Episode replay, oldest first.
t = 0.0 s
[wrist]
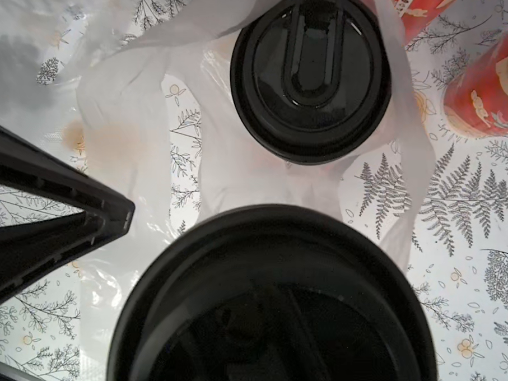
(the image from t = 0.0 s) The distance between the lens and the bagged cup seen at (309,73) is 19.9 cm.
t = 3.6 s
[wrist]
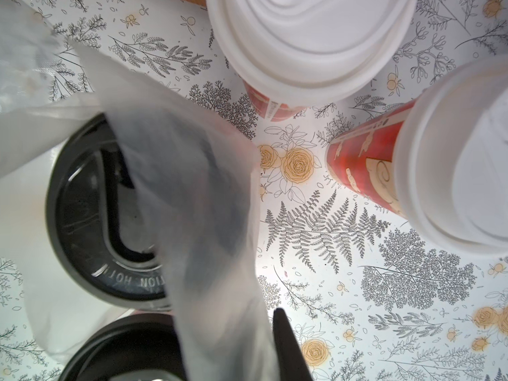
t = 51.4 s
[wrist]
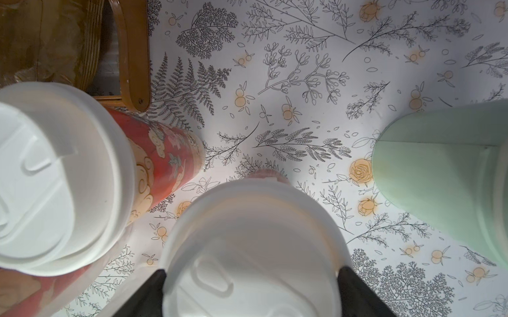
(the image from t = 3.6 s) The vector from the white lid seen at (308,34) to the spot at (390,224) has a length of 26.6 cm.
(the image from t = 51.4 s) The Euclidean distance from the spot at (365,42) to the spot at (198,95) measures 19.7 cm.
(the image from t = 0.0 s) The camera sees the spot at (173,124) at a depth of 38.7 cm.
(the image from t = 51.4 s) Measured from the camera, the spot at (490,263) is 25.5 cm away.
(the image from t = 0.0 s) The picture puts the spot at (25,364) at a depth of 40.6 cm.
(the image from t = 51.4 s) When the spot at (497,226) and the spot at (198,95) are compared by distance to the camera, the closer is the spot at (497,226).
